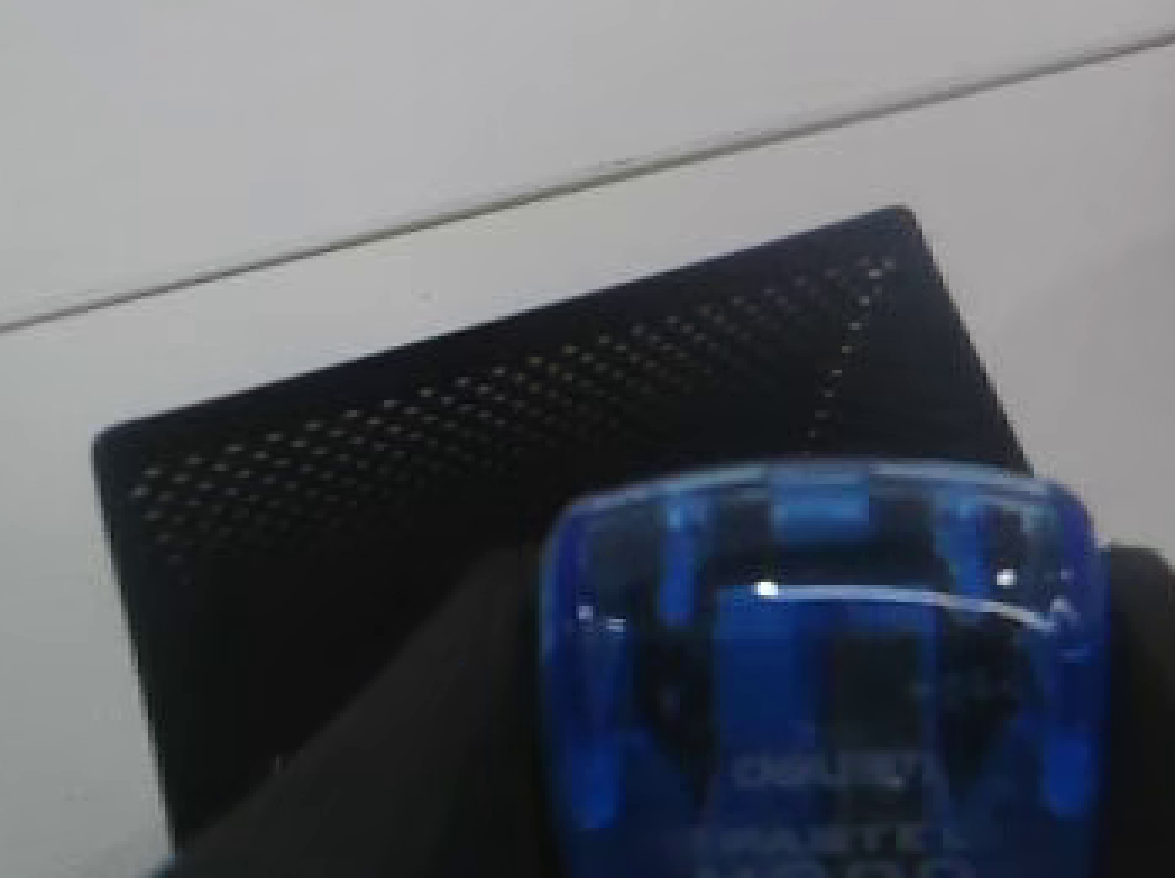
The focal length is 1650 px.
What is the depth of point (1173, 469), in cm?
25.9
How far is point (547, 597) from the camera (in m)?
0.10
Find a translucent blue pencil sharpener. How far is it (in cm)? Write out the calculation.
Pixel: (829, 674)
Opposite edges: (550, 760), (1099, 760)
Size in pixels = 1099 - 550 = 549 px
Real size ~ 3.3 cm
Depth = focal length * real size / size in pixels = 1650 * 3.3 / 549 = 9.9 cm
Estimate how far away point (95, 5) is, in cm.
27.5
